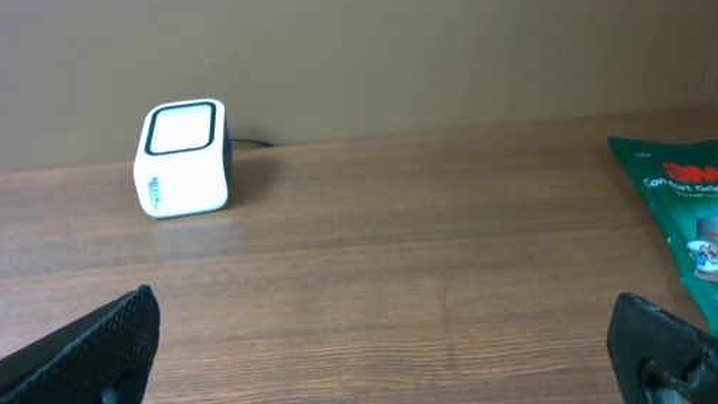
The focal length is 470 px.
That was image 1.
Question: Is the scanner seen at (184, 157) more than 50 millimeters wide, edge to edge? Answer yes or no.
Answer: Yes.

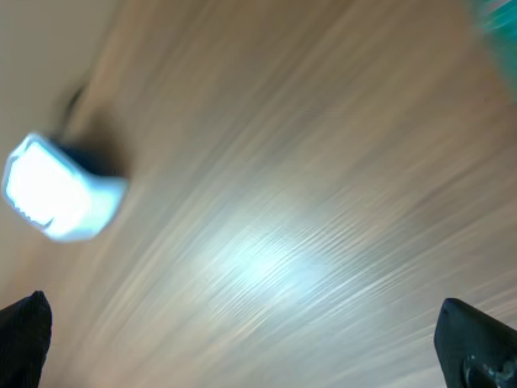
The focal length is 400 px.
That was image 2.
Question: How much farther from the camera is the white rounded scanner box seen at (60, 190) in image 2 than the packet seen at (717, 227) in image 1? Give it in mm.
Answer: 86 millimeters.

